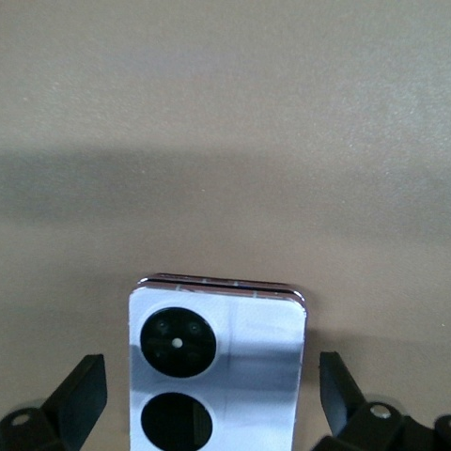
Robot, how far are your fingertips from the phone near column 217, row 343?
0.023 metres.
